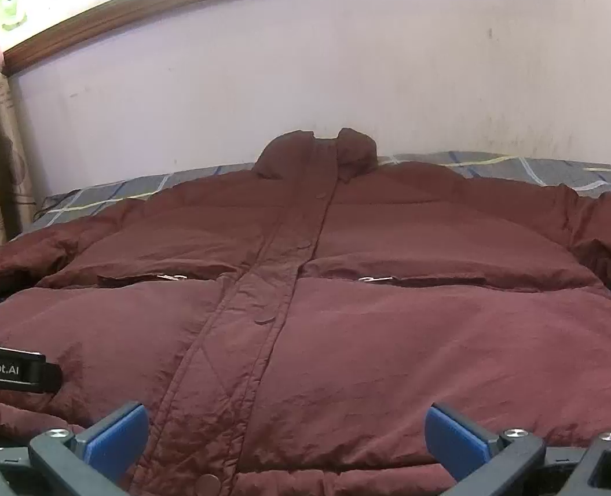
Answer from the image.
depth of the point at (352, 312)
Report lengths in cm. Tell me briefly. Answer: Measured from the camera, the point at (352, 312) is 27.6cm away.
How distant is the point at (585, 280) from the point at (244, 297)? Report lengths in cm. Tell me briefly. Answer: Between the point at (244, 297) and the point at (585, 280), the distance is 27.3cm.
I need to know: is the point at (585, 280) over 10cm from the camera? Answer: Yes.
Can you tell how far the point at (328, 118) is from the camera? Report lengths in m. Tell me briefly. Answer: The distance between the lens and the point at (328, 118) is 0.767m.
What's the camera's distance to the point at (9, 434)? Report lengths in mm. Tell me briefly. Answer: The point at (9, 434) appears at a camera distance of 223mm.
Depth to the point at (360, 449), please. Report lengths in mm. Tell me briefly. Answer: From the viewpoint of this photo, the point at (360, 449) is 187mm away.
